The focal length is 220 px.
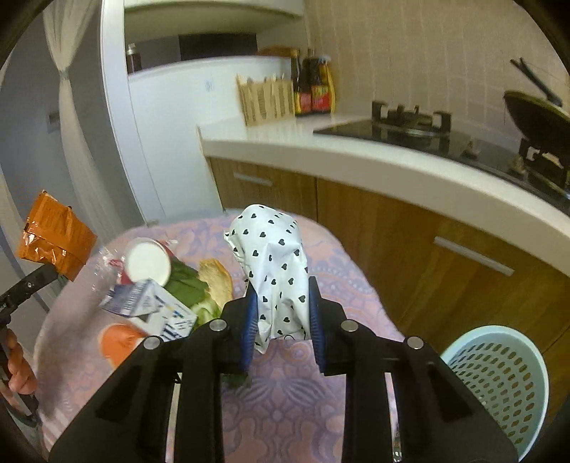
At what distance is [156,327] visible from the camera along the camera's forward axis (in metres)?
0.132

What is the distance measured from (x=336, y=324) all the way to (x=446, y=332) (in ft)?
1.345

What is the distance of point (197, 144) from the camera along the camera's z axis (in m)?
0.578

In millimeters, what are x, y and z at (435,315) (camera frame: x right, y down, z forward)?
(286, 159, 322)

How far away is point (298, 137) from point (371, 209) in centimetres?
20.3

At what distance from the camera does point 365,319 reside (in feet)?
0.652

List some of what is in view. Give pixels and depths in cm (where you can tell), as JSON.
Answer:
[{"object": "pink patterned tablecloth", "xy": [292, 398], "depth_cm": 14.6}, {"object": "stove", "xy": [409, 120], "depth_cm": 41.1}, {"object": "pale blue perforated basket", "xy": [499, 377]}, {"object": "blue-white carton", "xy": [149, 310], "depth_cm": 13.3}]

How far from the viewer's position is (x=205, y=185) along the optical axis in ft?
2.134

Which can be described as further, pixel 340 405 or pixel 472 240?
pixel 472 240

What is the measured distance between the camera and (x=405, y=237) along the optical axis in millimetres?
307

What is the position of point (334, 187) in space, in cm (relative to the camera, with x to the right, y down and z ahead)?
(8.6, -7.5, 36.3)

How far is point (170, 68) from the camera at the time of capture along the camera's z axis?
41.6 centimetres

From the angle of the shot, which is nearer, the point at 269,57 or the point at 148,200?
the point at 148,200

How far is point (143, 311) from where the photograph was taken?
0.127 metres

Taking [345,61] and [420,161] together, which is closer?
[420,161]

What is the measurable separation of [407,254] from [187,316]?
326 mm

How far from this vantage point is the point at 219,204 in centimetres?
71.3

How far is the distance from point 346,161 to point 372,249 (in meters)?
0.165
